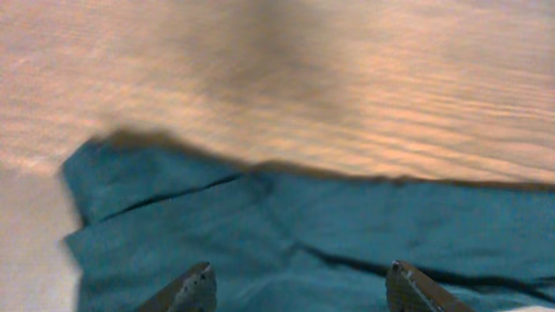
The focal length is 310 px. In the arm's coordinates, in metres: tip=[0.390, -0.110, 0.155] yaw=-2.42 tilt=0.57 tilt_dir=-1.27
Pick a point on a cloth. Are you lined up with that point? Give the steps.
Cloth: at (298, 235)
Going straight down, the gripper lands at: (251, 221)
Gap right in the image ≈ 0.041 m
Gap up in the image ≈ -0.013 m
Image right, in the arm's axes = (cos(yaw), sin(yaw)) = (cos(-2.42), sin(-2.42)) = (-0.751, -0.661)
Image up, in the arm's axes = (-sin(yaw), cos(yaw)) = (0.661, -0.751)
Move = gap right × image right + gap up × image up = 0.041 × (-0.751, -0.661) + (-0.013) × (0.661, -0.751) = (-0.039, -0.017) m
New position = tip + move = (0.390, -0.110) + (-0.039, -0.017) = (0.351, -0.127) m
Length of the move = √((-0.039)² + (-0.017)²) = 0.043 m
Lined up (within 0.02 m)? 0.043 ≥ 0.02, so no
